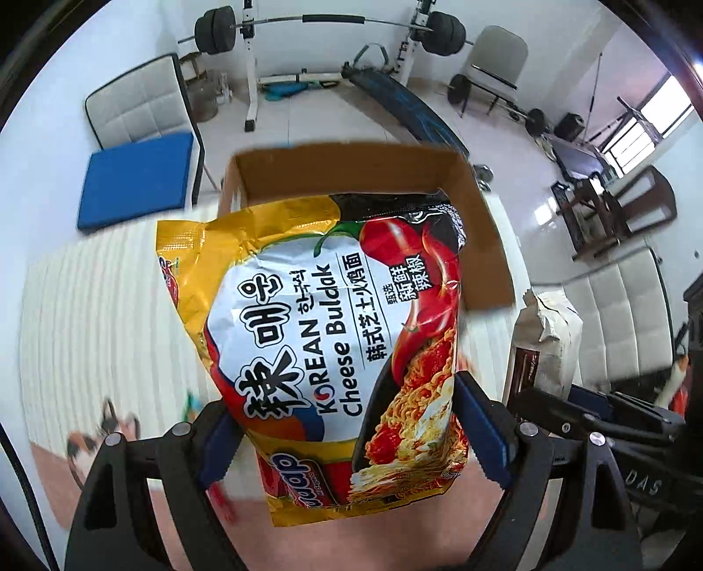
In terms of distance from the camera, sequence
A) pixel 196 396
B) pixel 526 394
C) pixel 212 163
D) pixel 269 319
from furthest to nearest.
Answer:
pixel 212 163, pixel 196 396, pixel 526 394, pixel 269 319

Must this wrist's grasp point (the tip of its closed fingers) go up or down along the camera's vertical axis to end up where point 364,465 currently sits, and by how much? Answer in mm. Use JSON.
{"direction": "down", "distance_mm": 28}

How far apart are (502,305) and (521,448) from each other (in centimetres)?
24.7

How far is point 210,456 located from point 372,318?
6.5 cm

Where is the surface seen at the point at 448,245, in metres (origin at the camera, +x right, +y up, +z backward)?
(0.032, 0.018, -0.086)

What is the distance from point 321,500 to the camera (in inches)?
3.71

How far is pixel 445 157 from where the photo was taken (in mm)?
340

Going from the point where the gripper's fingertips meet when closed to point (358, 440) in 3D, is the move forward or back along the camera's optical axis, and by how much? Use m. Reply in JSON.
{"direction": "back", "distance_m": 0.046}

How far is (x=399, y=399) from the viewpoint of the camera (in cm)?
8.4

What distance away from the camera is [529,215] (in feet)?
4.552

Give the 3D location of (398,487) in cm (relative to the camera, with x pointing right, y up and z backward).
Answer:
(2.2, -8.7, -10.3)

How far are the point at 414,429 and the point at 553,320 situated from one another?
8.2 cm

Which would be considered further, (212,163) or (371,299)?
(212,163)

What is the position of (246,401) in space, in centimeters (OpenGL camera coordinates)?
(-3.2, -3.1, -7.4)

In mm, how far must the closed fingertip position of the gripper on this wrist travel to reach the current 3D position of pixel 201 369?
275

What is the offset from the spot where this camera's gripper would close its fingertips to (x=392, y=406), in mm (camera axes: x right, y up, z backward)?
(14, 0, 47)

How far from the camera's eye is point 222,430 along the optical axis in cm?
7.4

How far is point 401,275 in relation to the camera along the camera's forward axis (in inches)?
3.27

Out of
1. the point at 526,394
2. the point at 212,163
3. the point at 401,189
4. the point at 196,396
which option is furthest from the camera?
the point at 212,163

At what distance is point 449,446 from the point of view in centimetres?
10.4

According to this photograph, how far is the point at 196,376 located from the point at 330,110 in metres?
1.716

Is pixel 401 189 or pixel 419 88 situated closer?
pixel 401 189

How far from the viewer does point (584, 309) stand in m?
1.277

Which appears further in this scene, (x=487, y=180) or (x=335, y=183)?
(x=487, y=180)

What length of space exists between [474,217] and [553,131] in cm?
304.3

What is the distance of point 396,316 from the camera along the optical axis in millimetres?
81

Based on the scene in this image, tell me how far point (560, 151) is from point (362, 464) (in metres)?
2.895
